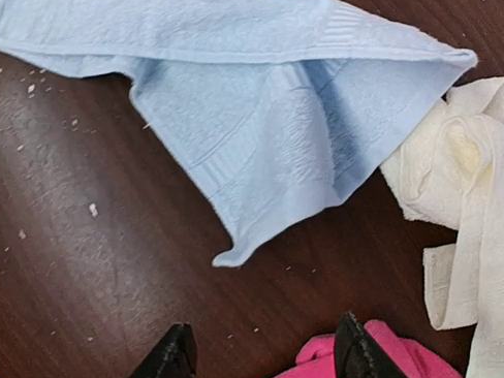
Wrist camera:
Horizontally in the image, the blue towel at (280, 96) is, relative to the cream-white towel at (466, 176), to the left.
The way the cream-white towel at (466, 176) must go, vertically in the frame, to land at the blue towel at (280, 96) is up.
